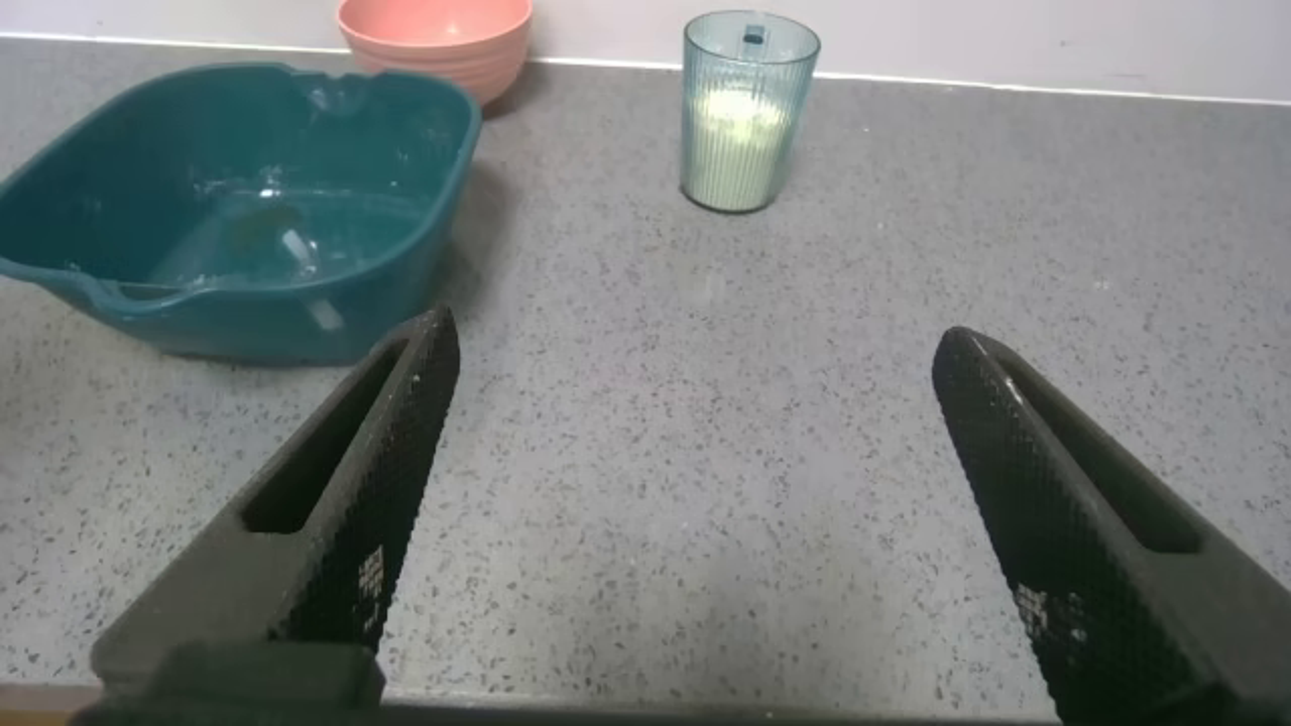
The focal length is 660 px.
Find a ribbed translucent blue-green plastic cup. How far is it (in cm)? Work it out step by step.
Position in the image: (733, 111)
Opposite edges: (684, 109), (799, 112)
Size in the image = sqrt((799 - 684)^2 + (112 - 109)^2) = 115 px
Actual size ≈ 7.1 cm
Distance = focal length * actual size / size in the image = 660 * 7.1 / 115 = 40.7 cm
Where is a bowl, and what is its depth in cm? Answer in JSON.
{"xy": [226, 218], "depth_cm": 41.1}
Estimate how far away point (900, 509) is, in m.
0.300
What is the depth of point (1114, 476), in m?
0.083
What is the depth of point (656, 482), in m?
0.303
